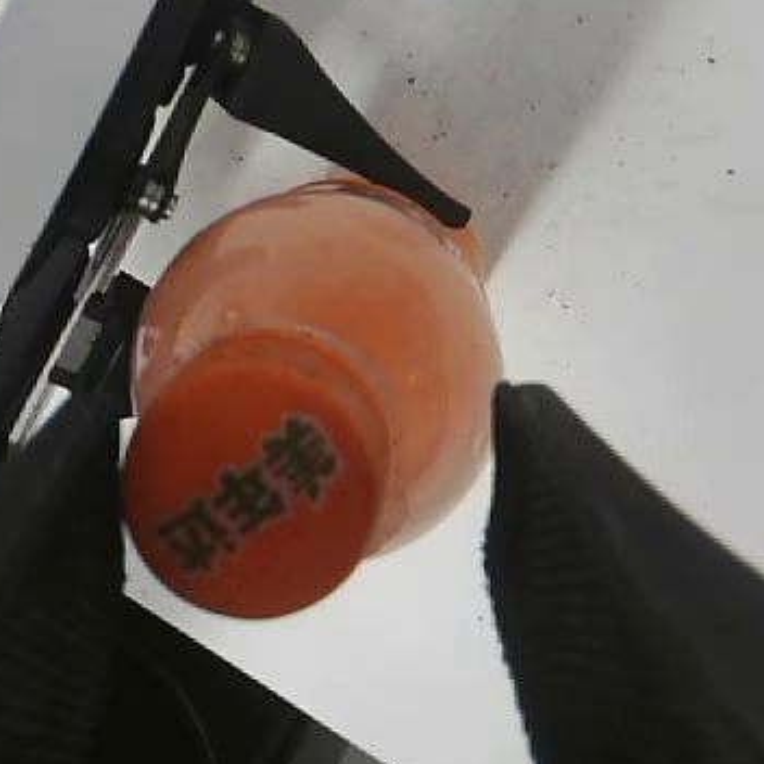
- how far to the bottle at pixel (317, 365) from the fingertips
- About 0.5 inches straight-line.
